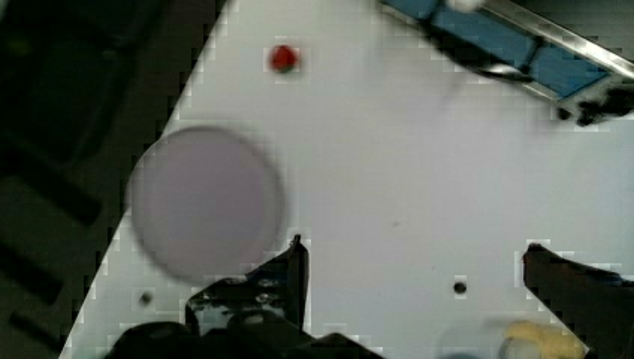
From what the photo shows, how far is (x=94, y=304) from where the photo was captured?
0.527m

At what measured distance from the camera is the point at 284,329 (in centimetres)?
9.8

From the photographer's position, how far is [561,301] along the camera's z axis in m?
0.147

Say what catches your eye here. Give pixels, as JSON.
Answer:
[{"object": "white table", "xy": [389, 172]}]

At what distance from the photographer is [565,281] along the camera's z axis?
0.144 m
